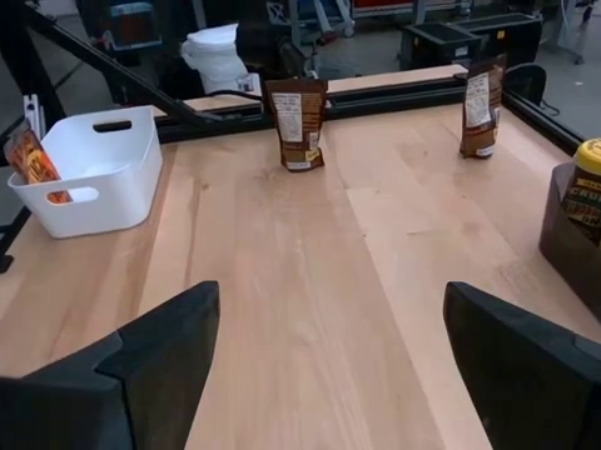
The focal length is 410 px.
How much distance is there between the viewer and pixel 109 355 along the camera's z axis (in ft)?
0.210

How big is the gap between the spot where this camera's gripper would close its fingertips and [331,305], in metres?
0.270

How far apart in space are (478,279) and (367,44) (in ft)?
12.078

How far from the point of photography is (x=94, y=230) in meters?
0.481

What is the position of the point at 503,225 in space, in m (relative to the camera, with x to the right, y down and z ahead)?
(0.218, 0.001, 0.438)

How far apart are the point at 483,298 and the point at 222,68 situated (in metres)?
2.373

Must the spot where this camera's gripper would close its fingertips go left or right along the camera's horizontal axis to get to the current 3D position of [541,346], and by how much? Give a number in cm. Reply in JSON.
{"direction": "right", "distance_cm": 3.3}

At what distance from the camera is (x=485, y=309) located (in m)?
0.088

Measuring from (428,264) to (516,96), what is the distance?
411 mm

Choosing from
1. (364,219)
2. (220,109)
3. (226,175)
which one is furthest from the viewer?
(220,109)

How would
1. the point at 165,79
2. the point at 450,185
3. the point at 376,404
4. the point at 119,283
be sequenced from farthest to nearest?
the point at 165,79 → the point at 450,185 → the point at 119,283 → the point at 376,404

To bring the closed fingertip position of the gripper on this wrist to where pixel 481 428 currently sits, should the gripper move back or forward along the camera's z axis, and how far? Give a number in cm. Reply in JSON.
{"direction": "forward", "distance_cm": 16.9}

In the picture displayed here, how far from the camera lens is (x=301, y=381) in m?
0.316

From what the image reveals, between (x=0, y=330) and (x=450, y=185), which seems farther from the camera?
(x=450, y=185)

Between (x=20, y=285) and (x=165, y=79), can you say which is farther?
(x=165, y=79)

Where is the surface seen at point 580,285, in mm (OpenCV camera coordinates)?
(241, 52, 351)

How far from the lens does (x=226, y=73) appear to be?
2263mm

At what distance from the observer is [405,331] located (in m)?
0.344

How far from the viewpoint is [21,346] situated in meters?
0.362

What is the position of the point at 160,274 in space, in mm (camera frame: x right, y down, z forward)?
(-146, 52, 423)

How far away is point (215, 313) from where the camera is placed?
100mm

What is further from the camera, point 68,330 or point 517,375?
point 68,330

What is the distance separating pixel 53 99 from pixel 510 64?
2.377 metres

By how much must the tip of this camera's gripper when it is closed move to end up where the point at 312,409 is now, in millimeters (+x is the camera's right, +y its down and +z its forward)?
(0, 117, 189)

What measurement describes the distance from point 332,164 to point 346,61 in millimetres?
3020

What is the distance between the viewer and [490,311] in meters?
0.086

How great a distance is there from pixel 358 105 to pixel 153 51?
2.145 metres
